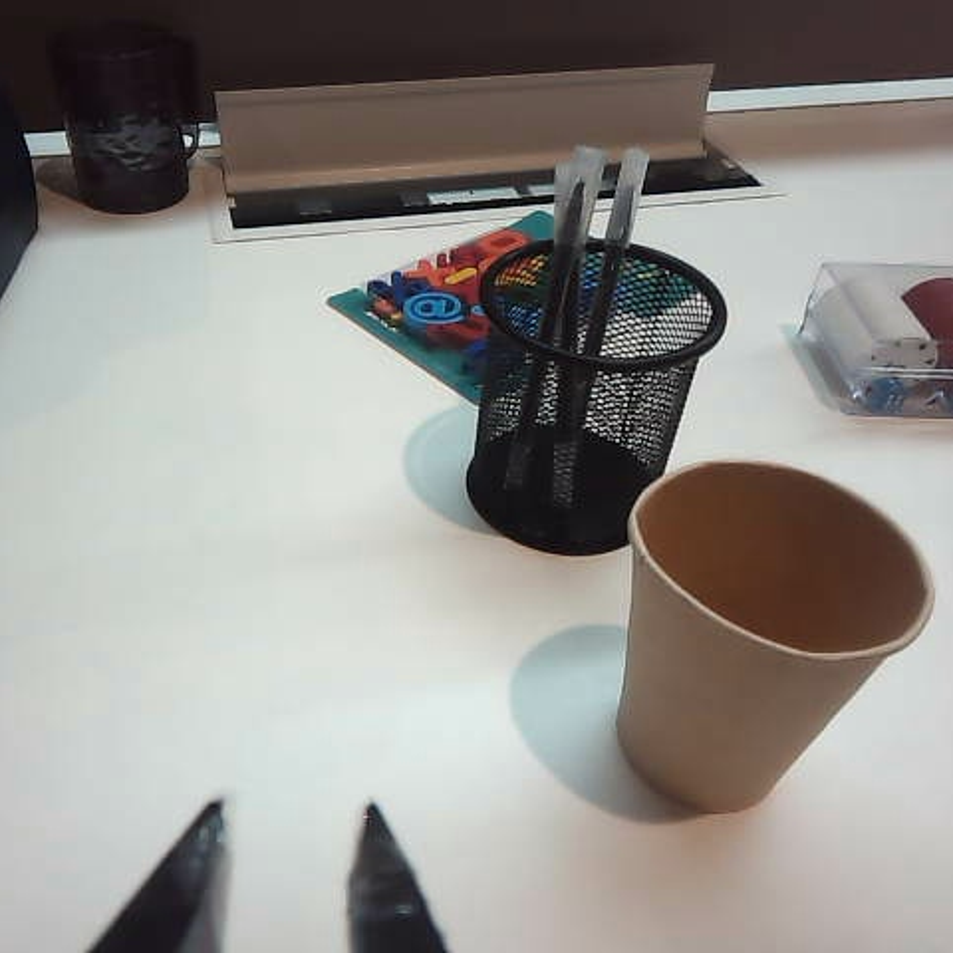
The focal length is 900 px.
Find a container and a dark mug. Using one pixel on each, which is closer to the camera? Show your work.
Container: at (598, 408), depth ≈ 32.1 cm
Dark mug: at (128, 114), depth ≈ 56.5 cm
Compare the depths: 32.1 < 56.5
Closer to the camera: container
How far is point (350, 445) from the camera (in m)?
0.42
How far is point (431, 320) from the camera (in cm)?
48.3
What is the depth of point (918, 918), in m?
0.26
